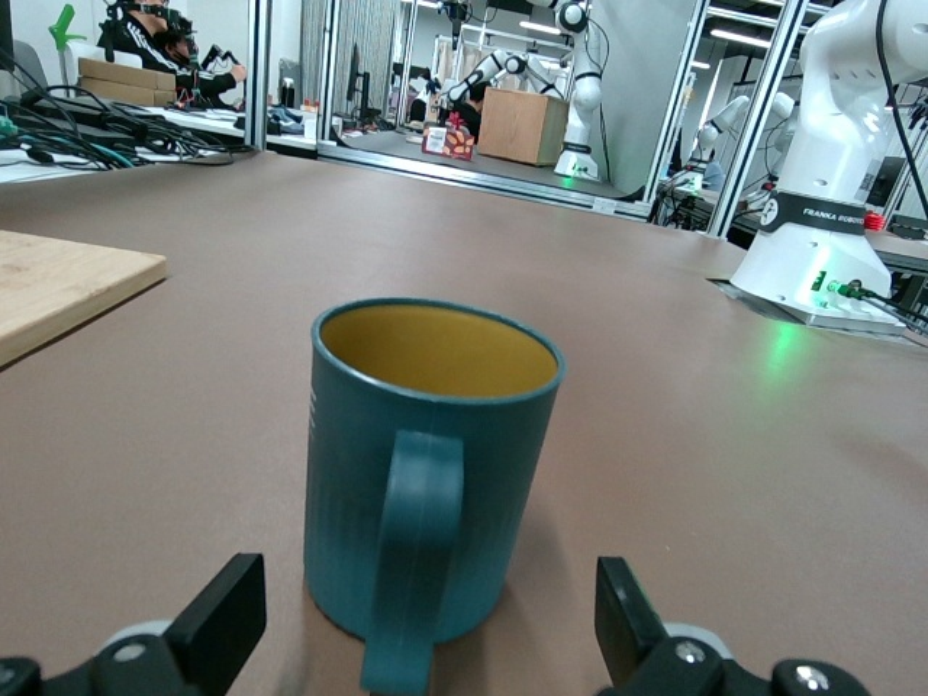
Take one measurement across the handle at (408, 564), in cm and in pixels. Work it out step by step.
True size: about 1.7 cm
Edge pixels: (377, 559), (447, 571)
Size in the image = sqrt((447 - 377)^2 + (571 - 559)^2) = 71 px
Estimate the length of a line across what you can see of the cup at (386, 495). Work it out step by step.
True size: about 6.9 cm
Edge pixels: (307, 493), (525, 501)
Size in the image = sqrt((525 - 307)^2 + (501 - 493)^2) = 218 px
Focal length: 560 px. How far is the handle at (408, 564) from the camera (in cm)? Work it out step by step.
Depth = focal length * true size / size in the image = 560 * 1.7 / 71 = 13.4 cm
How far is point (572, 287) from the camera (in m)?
0.67
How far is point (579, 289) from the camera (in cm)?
66.7
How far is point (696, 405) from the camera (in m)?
0.41
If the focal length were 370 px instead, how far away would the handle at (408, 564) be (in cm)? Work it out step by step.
Depth = focal length * true size / size in the image = 370 * 1.7 / 71 = 8.9 cm
